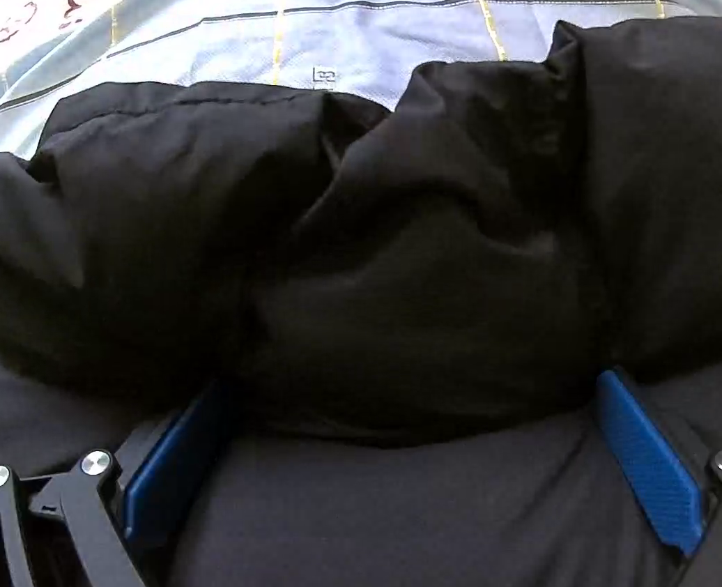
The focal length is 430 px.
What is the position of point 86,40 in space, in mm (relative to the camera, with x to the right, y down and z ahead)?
(-250, -206, 269)

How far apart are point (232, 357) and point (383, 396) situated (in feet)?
0.13

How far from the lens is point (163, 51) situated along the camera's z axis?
0.27 m

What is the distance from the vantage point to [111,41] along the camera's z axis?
0.27m

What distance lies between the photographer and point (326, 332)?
0.320 feet

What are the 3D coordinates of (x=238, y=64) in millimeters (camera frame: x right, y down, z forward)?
(-89, -154, 257)

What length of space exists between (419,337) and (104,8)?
398 millimetres

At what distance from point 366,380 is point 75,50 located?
14.93 inches

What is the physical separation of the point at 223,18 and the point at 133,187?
0.877 ft

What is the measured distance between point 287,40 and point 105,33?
0.584 feet

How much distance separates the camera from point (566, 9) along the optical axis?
24.5cm

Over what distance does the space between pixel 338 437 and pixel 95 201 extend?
8.5cm

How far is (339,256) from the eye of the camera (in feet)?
0.32

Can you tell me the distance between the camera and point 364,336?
0.10 meters

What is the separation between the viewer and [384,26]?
10.14 inches

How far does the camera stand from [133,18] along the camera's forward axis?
27.3cm

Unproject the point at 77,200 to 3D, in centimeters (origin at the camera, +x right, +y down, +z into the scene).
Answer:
(-6.9, -2.0, 8.6)

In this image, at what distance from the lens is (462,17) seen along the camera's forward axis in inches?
10.00
